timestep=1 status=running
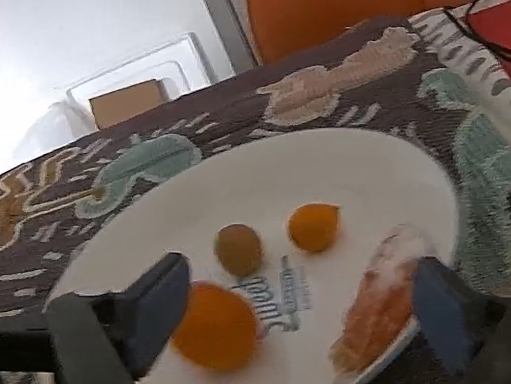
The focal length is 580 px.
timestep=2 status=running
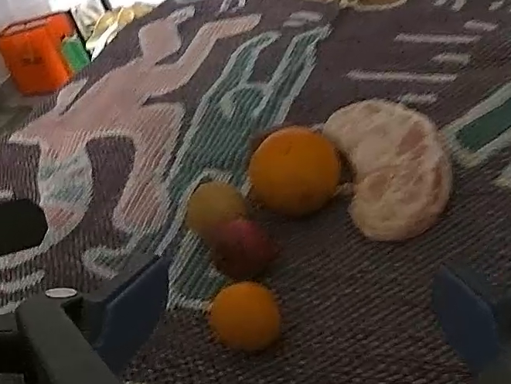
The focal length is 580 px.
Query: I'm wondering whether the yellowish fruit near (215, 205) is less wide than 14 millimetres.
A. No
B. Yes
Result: A
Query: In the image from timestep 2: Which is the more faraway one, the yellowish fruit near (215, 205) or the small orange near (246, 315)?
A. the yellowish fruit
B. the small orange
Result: A
